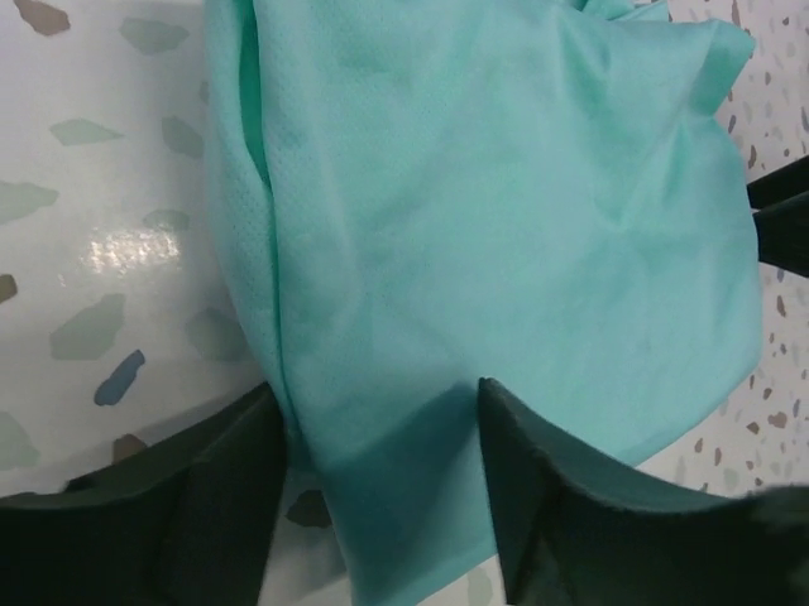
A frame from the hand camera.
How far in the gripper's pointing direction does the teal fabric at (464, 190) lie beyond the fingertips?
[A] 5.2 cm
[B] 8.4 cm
[A] 5.2 cm
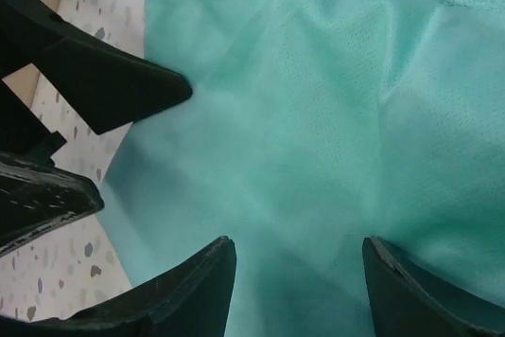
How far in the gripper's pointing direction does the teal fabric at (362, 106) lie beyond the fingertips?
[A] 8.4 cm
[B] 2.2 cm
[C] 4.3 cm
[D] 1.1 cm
[C] 4.3 cm
